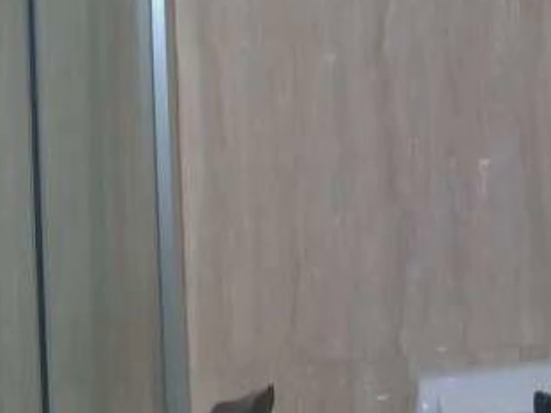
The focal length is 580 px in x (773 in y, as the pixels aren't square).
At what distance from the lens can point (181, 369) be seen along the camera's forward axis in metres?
0.916

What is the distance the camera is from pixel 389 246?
0.913 meters

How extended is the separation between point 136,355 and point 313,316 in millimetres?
264

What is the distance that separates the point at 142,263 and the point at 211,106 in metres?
0.234

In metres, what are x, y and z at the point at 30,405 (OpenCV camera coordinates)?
(-0.210, 0.131, 0.538)

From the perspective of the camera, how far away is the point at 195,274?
949 millimetres

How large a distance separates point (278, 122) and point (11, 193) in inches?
18.74

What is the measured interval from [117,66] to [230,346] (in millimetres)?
354

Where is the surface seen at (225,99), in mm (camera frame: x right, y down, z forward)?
(-80, -130, 971)

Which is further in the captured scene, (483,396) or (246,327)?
(246,327)

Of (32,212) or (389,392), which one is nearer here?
(32,212)

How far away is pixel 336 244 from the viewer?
3.027ft

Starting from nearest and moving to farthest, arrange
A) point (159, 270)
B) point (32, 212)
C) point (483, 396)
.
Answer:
point (32, 212) < point (483, 396) < point (159, 270)

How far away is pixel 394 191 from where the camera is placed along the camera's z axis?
921 mm

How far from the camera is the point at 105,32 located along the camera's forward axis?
79.7 centimetres

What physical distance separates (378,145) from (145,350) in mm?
426

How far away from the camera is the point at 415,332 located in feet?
2.940

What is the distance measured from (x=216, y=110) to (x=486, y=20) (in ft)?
1.538

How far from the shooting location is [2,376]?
1.705 ft

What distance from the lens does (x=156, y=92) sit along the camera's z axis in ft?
3.030

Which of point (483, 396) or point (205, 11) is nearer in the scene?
point (483, 396)

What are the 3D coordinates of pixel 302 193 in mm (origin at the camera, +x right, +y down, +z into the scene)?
(45, -15, 939)

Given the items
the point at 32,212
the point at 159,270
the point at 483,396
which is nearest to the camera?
the point at 32,212
